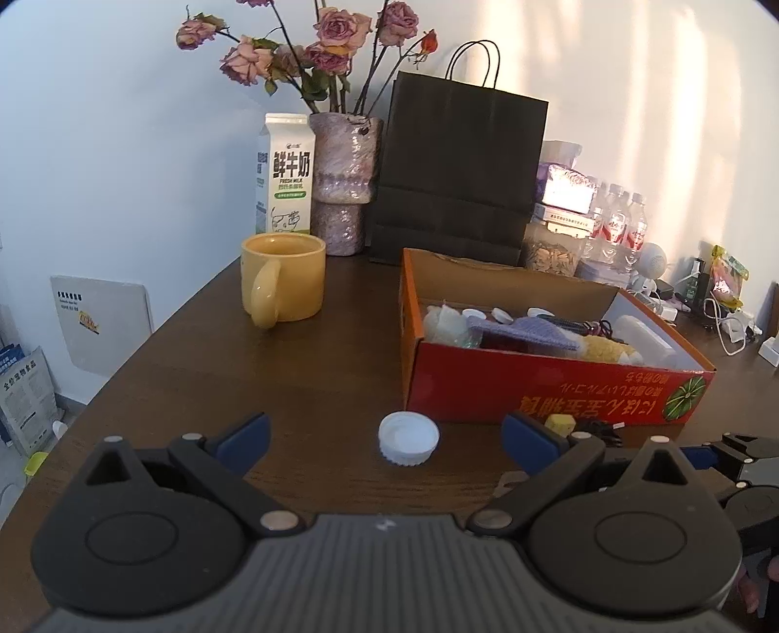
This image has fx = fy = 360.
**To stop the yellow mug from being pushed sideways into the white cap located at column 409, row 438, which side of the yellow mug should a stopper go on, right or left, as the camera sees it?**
right

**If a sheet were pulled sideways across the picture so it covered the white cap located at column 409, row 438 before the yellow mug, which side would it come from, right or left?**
right

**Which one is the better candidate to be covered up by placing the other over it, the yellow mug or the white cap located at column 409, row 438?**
the white cap

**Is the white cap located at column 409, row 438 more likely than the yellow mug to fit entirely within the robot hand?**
yes

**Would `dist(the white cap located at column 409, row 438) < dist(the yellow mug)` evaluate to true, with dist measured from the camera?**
yes

